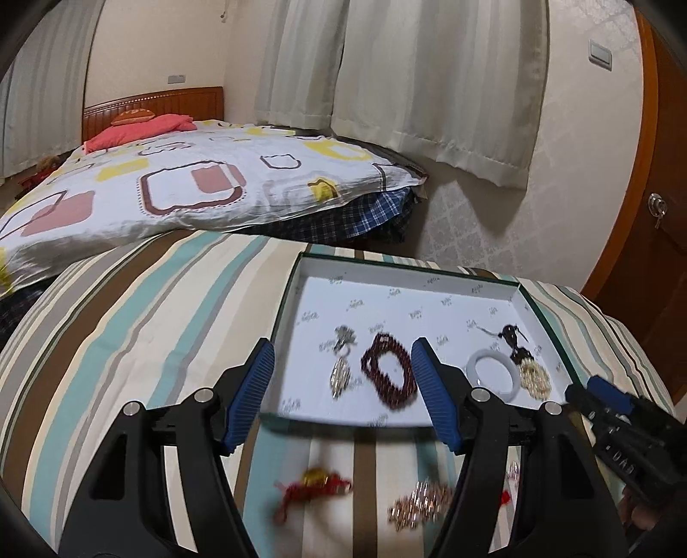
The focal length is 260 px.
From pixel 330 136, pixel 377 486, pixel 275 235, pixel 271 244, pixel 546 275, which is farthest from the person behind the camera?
pixel 330 136

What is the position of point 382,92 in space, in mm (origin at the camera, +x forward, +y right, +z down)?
(812, 148, -694)

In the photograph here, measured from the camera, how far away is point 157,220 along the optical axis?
40.4cm

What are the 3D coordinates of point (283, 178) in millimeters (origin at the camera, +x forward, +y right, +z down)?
(651, -158, -260)

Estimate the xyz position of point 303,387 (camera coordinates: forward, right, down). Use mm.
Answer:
(211, -34, 95)

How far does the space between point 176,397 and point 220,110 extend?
2.671 meters

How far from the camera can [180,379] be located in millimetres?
188

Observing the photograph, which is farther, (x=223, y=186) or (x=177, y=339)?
(x=223, y=186)

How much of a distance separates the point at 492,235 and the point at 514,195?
0.174 m

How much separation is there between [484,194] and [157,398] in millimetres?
987

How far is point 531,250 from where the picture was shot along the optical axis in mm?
736

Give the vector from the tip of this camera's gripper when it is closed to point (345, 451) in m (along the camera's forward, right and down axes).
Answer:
(0.037, 0.002, 0.097)

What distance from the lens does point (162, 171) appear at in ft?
1.711

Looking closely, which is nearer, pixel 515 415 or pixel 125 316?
pixel 515 415

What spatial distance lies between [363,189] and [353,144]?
41.7 cm

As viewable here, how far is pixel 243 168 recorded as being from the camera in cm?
63.0

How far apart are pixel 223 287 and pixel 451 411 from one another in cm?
29.2

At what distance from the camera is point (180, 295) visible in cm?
27.1

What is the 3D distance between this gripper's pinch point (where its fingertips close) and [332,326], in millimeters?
147

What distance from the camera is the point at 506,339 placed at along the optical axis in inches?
11.24

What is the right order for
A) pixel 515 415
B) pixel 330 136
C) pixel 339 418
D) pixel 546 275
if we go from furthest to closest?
pixel 330 136 > pixel 546 275 > pixel 339 418 > pixel 515 415

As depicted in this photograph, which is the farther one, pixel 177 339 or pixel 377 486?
pixel 177 339

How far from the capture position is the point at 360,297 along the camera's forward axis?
0.323 m

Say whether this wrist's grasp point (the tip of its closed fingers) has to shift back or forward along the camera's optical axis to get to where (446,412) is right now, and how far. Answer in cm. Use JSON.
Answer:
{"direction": "back", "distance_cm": 5.7}

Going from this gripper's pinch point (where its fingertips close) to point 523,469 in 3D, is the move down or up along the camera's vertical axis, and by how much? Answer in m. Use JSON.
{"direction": "down", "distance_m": 0.027}

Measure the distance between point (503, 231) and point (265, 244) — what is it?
0.790 metres

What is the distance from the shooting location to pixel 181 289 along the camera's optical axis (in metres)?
0.281
